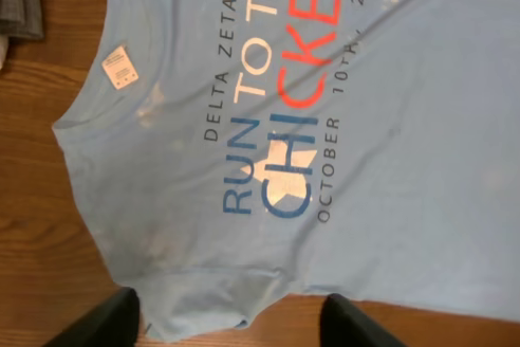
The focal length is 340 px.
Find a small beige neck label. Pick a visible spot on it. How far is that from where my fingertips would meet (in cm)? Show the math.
Where the fingertips would meet: at (229, 306), depth: about 9.5 cm
Small beige neck label: at (119, 69), depth: about 34.2 cm
Forward = object depth - fingertip depth = 34.2 - 9.5 = 24.7 cm
Right of the fingertips: about -11.2 cm
Down from the fingertips: about -14.9 cm
Total distance = sqrt(forward^2 + right^2 + down^2) = sqrt(24.7^2 + (-11.2)^2 + (-14.9)^2) = 30.9 cm
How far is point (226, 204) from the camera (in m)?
0.380
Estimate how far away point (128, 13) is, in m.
0.341
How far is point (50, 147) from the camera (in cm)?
34.9
